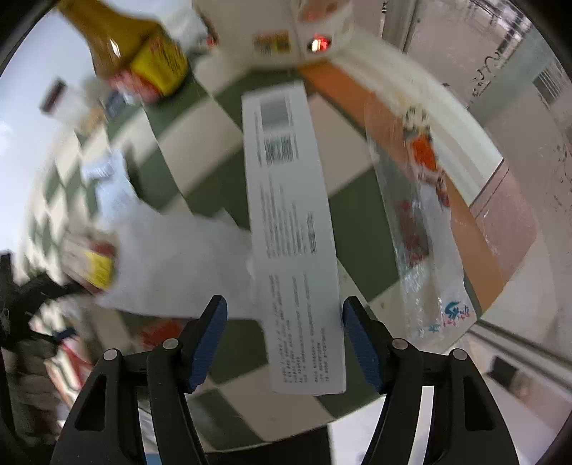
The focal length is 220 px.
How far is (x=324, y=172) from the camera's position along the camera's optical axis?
138 mm

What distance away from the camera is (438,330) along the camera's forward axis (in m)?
0.117

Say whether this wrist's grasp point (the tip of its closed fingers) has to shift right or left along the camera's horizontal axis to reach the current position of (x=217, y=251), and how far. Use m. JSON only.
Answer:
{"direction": "left", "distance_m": 0.047}

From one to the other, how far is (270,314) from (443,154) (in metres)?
0.168

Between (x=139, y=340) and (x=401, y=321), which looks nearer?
(x=401, y=321)

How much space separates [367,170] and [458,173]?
2.90 inches

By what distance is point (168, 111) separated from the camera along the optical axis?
17.1 cm

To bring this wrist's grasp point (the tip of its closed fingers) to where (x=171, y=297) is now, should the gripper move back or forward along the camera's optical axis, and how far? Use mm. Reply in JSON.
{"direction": "forward", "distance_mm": 27}

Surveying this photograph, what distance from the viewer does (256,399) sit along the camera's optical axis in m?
0.140

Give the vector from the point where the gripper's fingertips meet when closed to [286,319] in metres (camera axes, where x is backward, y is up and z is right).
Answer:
(-0.006, -0.012, 0.001)

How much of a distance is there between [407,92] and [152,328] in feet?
0.968

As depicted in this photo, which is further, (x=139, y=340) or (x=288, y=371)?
(x=139, y=340)

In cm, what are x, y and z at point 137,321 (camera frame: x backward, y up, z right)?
(-16.4, -7.3, -13.7)

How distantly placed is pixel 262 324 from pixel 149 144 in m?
0.194

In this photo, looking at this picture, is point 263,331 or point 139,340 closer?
point 263,331

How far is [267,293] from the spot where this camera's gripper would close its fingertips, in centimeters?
1.5

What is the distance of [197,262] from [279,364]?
0.092 meters

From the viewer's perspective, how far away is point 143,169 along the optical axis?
0.172 metres

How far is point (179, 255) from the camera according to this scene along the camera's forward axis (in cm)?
15.6

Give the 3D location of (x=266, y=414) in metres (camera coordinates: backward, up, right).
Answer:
(-0.138, -0.138, -0.013)

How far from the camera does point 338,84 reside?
13.8cm

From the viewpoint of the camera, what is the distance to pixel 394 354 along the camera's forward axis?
2.60 inches

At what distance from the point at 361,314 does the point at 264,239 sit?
0.251 ft

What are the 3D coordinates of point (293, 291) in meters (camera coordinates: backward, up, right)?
(-0.135, -0.030, 0.006)

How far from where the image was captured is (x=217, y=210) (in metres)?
0.152
